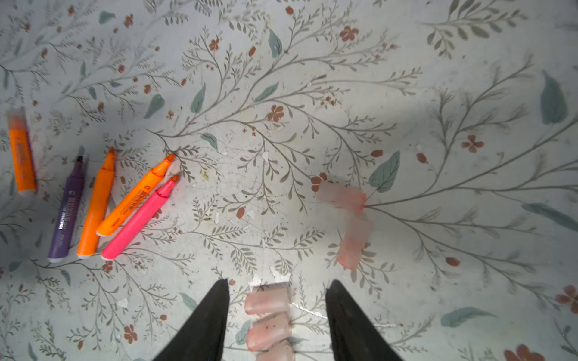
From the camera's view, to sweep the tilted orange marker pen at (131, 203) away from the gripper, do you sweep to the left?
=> yes
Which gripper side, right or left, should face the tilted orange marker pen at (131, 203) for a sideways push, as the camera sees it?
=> left
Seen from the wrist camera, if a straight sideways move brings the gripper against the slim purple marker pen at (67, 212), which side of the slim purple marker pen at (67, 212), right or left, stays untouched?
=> left
